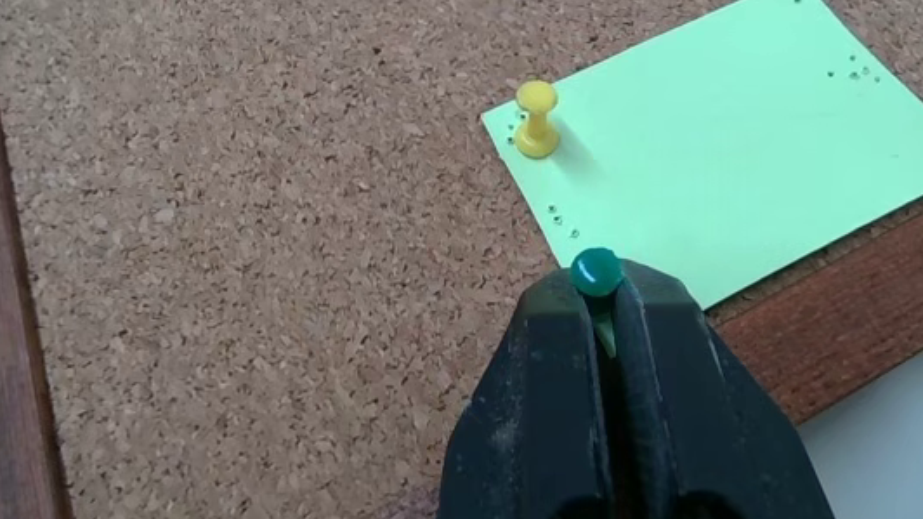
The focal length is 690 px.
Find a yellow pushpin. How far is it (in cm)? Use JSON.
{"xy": [535, 98], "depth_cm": 11.3}
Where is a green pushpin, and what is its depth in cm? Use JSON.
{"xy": [597, 268], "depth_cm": 9.4}
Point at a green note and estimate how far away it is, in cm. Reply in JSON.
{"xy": [743, 137], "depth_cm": 12.3}
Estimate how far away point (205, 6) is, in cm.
14.0
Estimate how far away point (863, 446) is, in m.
0.110
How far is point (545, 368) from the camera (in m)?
0.073
